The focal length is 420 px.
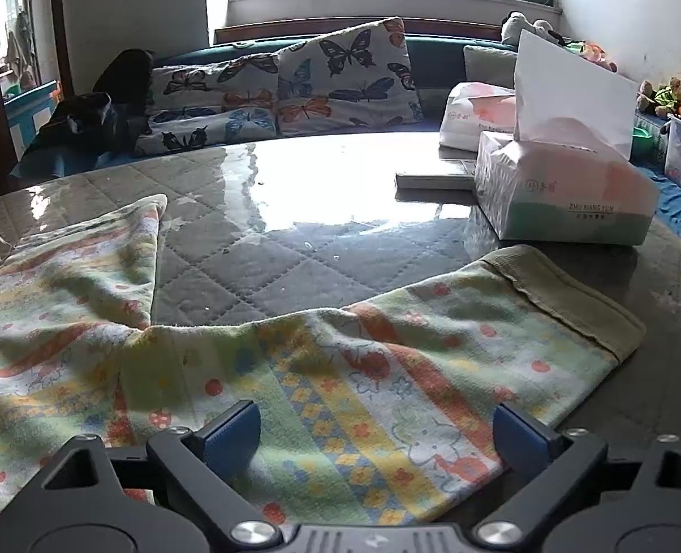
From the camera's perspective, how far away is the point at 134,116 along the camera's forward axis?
1.593 m

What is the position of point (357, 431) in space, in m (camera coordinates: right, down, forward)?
(0.006, 0.062, 0.161)

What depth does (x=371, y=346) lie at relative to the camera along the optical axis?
0.197 meters

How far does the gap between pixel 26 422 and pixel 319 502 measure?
152 mm

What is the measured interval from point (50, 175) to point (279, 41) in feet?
3.688

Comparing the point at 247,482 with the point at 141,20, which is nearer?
the point at 247,482

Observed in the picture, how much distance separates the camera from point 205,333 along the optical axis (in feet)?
0.653

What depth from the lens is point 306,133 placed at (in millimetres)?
1603

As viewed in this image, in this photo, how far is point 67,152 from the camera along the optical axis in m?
1.221

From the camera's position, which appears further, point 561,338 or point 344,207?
point 344,207

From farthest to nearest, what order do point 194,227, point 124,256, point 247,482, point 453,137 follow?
point 453,137, point 194,227, point 124,256, point 247,482

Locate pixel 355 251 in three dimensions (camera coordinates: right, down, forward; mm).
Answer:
(9, -16, 268)

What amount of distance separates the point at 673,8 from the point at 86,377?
2296 millimetres

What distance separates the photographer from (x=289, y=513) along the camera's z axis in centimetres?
13.2

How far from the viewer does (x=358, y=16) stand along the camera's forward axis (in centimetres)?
217.3

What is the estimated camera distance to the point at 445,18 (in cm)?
219.0

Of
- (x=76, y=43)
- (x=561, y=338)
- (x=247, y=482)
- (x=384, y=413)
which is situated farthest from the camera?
(x=76, y=43)

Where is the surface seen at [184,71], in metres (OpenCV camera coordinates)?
(-0.694, -0.903, 1.603)

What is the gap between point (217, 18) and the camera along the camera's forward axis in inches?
72.81

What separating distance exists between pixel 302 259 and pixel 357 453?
14.0 cm

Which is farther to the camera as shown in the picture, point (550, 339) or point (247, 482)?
point (550, 339)

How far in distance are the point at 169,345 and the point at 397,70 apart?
174.0 centimetres

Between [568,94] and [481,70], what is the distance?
5.516 feet
